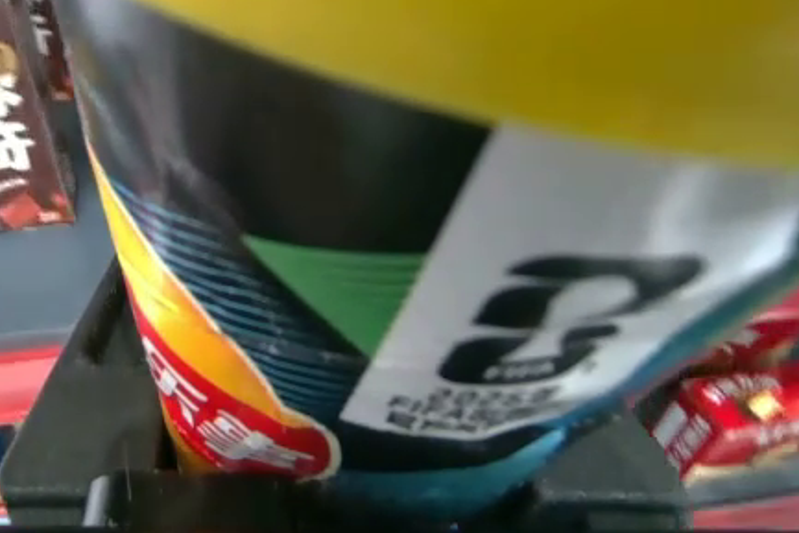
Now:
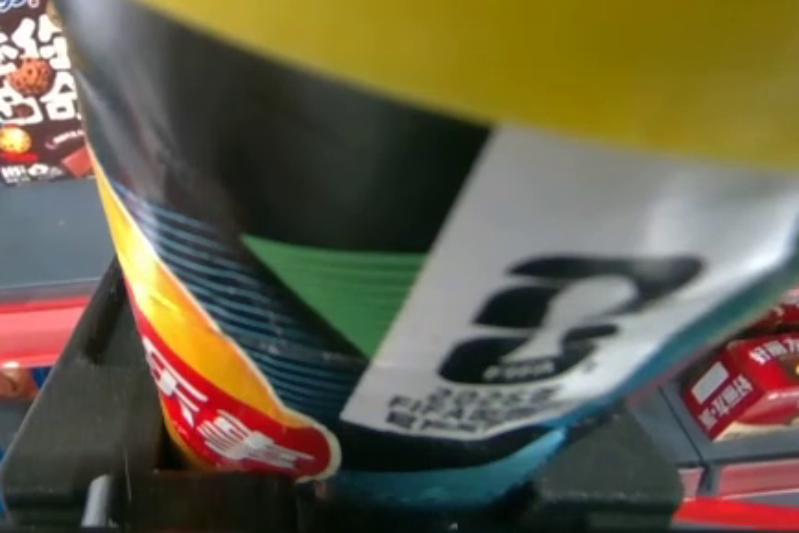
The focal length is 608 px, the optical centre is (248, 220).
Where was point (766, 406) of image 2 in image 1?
[726, 446]
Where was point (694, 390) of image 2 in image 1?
[656, 432]
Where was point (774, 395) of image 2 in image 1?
[732, 434]
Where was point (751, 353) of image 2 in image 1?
[705, 391]
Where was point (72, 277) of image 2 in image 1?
[4, 331]
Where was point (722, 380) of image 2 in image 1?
[681, 421]
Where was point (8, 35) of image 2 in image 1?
out of view
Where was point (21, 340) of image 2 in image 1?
out of view
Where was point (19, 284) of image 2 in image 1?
out of view
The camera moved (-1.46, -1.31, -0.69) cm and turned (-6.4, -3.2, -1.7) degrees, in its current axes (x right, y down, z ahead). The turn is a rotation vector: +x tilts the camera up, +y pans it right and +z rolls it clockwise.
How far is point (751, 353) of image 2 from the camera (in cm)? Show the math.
In image 1: (705, 391)
Lens distortion: too large to triangulate
Estimated depth: about 61.4 cm
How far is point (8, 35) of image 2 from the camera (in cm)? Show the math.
In image 1: out of view, so can't triangulate
Estimated depth: about 31.7 cm
